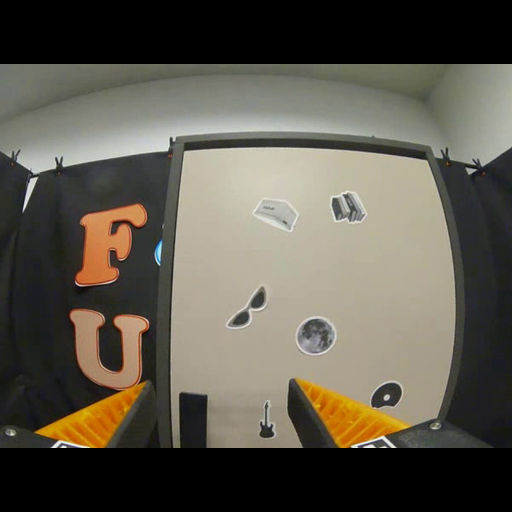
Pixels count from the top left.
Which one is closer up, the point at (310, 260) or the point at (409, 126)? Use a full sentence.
In this photo, of the point at (310, 260) and the point at (409, 126), the one closer to the camera is the point at (310, 260).
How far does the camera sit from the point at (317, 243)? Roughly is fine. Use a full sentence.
The point at (317, 243) has a depth from the camera of 30 cm.
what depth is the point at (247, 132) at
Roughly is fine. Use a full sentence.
The picture puts the point at (247, 132) at a depth of 34 cm.
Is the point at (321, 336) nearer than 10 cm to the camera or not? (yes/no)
no
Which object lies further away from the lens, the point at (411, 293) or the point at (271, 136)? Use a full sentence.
Looking at the point at (411, 293) and the point at (271, 136), the one further back is the point at (271, 136).
